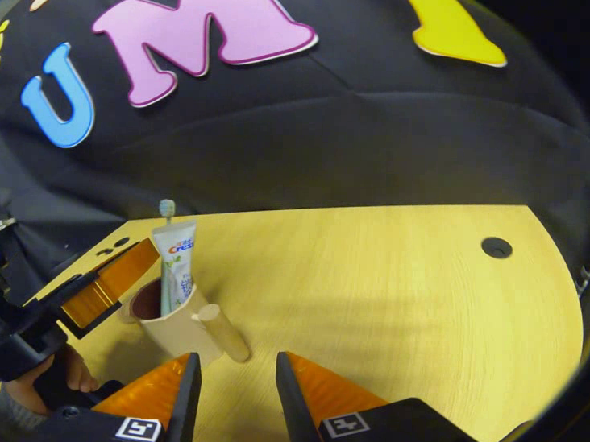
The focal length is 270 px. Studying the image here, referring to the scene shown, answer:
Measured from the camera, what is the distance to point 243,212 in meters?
0.59

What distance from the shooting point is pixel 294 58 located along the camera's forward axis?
0.30 m

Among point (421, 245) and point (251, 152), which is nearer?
point (421, 245)

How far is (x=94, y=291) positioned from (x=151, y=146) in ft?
1.38

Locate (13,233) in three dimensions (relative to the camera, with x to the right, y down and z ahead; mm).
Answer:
(-1111, 26, 571)

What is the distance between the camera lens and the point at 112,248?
59.2cm

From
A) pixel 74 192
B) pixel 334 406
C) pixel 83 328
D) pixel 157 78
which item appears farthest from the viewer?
pixel 74 192

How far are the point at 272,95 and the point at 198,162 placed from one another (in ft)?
0.73

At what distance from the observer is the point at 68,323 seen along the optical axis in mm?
120

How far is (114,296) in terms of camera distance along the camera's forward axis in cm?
16.3

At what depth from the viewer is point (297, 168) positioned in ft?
1.48

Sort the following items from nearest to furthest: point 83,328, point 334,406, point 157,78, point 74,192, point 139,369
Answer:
point 334,406 → point 83,328 → point 139,369 → point 157,78 → point 74,192

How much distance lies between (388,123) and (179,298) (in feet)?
1.23

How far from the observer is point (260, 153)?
0.44 metres

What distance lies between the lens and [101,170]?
1.763ft

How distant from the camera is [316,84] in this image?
32.9 cm

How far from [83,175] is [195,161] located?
1.400 feet

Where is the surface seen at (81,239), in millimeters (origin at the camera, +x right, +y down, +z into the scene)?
(-799, 68, 738)

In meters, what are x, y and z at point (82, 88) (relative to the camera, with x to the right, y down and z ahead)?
(-0.427, -0.353, 0.349)

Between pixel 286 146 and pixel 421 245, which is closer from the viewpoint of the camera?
pixel 421 245

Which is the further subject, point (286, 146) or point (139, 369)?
point (286, 146)

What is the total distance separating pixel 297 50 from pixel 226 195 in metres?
0.36

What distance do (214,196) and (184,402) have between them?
20.27 inches
